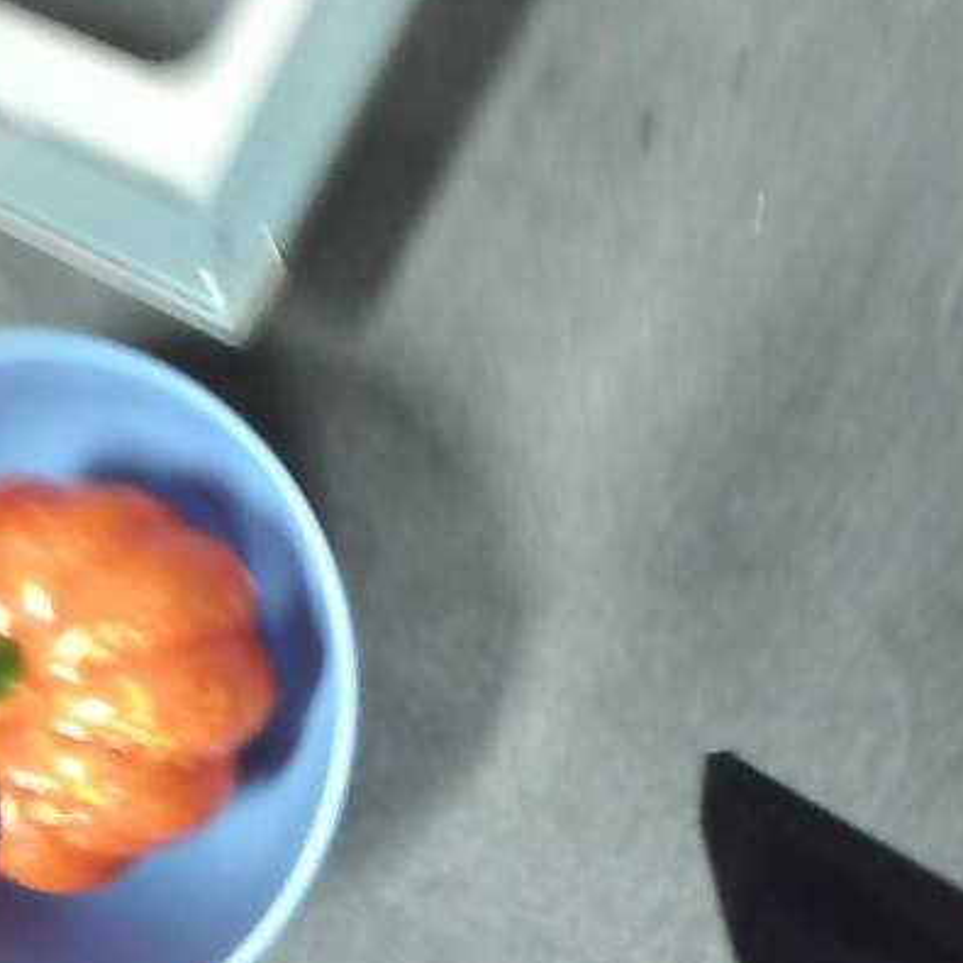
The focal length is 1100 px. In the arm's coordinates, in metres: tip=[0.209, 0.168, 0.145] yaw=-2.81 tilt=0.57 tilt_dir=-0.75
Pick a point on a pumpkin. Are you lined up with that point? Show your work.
Pumpkin: pixel (62, 681)
Spot straight below the gripper: (505, 733)
Gap right in the picture ≈ -0.071 m
Gap up in the picture ≈ 0.011 m
Picture right, in the arm's axes = (cos(yaw), sin(yaw)) = (cos(-2.81), sin(-2.81)) = (-0.946, -0.326)
Picture up, in the arm's axes = (-sin(yaw), cos(yaw)) = (0.326, -0.946)
Move = gap right × picture right + gap up × picture up = -0.071 × (-0.946, -0.326) + 0.011 × (0.326, -0.946) = (0.071, 0.013) m
Target = tip + move = (0.209, 0.168) + (0.071, 0.013) = (0.280, 0.181) m
Length of the move = √(0.071² + 0.013²) = 0.072 m
Lined up (within 0.02 m)? 0.072 ≥ 0.02, so no
